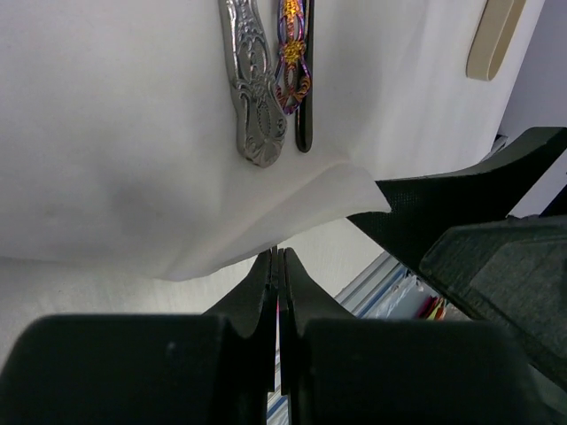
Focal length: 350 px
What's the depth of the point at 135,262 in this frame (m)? The depth is 0.12 m.
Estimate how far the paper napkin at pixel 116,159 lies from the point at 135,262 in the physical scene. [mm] Close to 39 mm.
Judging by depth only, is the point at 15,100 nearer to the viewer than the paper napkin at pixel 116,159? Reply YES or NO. YES.
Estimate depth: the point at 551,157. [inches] The point at 551,157 sits about 6 in away.
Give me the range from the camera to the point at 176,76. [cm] Close to 11 cm.
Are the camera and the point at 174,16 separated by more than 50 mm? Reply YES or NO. YES.
